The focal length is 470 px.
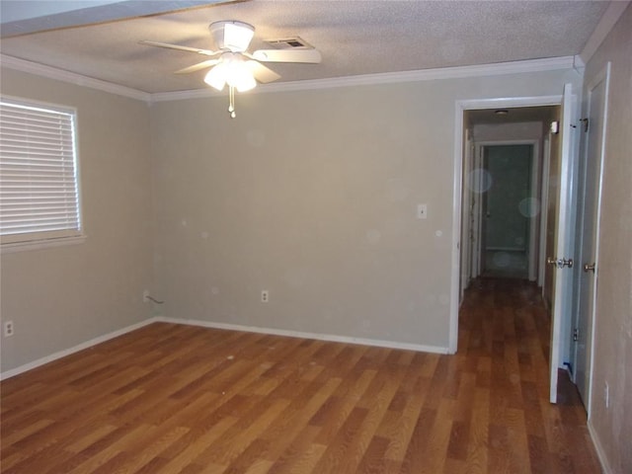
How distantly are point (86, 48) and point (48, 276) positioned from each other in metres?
1.80

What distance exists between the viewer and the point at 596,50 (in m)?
3.00

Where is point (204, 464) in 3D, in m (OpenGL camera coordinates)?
(-0.57, -1.17, -2.43)

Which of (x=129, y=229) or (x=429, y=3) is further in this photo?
(x=129, y=229)

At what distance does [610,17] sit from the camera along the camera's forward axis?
8.29ft

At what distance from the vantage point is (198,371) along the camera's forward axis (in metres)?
3.67

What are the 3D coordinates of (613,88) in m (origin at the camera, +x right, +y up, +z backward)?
(1.56, 0.78, -2.48)

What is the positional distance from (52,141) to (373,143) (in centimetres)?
264

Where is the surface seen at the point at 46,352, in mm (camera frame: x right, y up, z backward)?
(-2177, -931, -3834)

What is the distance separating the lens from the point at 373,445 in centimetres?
260

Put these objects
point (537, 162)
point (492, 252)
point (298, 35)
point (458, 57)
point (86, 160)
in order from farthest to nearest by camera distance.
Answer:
point (492, 252), point (537, 162), point (86, 160), point (458, 57), point (298, 35)

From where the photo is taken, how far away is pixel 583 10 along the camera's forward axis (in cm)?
254

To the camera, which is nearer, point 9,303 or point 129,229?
point 9,303

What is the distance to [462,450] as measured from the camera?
254 centimetres

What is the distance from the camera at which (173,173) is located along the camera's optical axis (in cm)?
487

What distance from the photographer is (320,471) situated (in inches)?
93.4

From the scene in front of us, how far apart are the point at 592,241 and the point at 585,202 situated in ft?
1.51

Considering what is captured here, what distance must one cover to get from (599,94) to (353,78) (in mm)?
1928

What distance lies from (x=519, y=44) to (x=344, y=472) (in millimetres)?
2858

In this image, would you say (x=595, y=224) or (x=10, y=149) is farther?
(x=10, y=149)

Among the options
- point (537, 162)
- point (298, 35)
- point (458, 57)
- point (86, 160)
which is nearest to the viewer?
point (298, 35)

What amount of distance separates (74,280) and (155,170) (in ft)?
4.72

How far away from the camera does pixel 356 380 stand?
3496 mm
